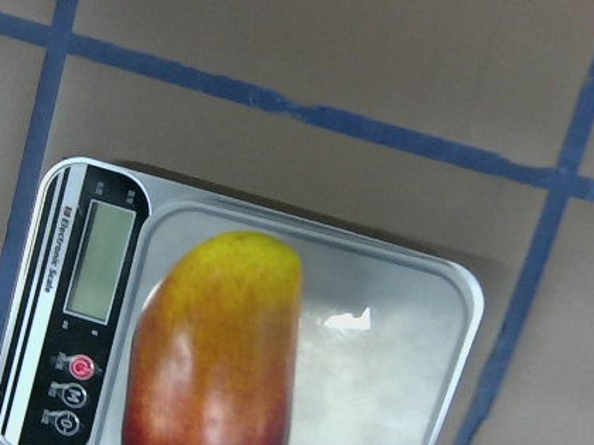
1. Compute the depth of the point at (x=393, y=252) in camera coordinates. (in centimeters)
27.6 cm.
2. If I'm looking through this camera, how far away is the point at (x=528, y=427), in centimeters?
31.9 cm.
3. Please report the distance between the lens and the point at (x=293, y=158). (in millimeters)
310 mm.
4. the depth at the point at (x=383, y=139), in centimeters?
30.9 cm.
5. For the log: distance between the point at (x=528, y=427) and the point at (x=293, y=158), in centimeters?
17.2 cm.
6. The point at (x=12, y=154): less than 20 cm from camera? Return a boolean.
False
